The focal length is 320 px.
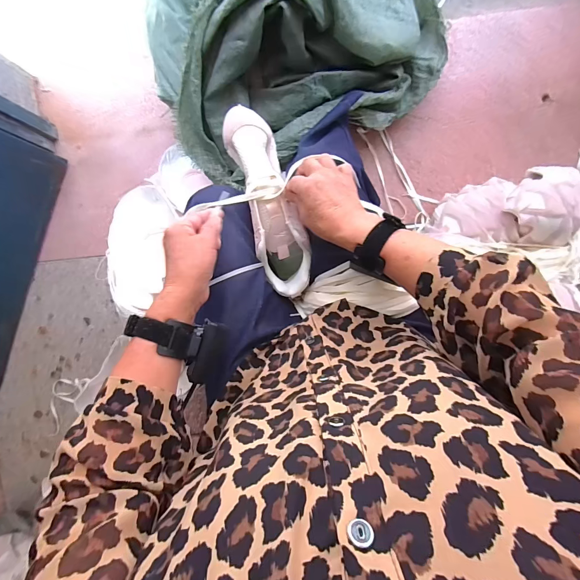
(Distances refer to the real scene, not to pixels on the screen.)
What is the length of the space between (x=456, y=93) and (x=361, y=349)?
0.823 metres

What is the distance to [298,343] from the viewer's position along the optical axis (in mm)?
370

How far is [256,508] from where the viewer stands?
17.8 centimetres

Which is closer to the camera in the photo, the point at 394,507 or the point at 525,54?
the point at 394,507

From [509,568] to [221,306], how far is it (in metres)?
0.350

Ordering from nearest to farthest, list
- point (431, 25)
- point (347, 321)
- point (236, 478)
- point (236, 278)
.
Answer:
point (236, 478) < point (347, 321) < point (236, 278) < point (431, 25)

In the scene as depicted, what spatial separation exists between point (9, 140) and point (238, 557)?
3.090 feet

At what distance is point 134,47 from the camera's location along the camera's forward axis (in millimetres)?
1095

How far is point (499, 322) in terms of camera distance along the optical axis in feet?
0.778

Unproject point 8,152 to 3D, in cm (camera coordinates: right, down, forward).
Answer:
(-63.7, -31.1, 71.5)

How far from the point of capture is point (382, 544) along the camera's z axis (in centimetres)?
14.6

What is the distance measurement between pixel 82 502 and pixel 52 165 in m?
0.905

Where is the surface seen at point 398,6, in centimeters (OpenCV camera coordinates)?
(24.6, -64.3, 71.8)

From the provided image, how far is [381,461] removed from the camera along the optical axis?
0.593 ft

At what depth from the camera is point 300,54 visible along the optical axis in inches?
24.02

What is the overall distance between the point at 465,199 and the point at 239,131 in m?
0.585

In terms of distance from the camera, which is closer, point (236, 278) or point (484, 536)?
point (484, 536)

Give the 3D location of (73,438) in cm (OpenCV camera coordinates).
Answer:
(-17.9, 12.3, 26.2)

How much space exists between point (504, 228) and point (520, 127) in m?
0.349

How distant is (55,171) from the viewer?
2.773 feet

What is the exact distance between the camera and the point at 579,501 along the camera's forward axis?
148 mm

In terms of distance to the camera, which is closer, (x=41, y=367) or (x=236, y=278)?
(x=236, y=278)

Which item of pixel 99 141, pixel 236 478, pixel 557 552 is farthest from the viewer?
pixel 99 141
